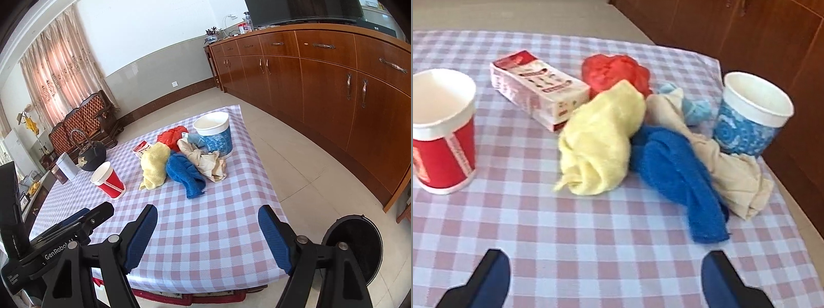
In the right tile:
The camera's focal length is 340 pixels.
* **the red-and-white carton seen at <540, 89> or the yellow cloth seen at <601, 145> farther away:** red-and-white carton
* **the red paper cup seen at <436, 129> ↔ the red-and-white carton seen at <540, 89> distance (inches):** 5
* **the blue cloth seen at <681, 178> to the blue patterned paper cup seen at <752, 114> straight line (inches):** 4
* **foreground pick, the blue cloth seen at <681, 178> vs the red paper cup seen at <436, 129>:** red paper cup
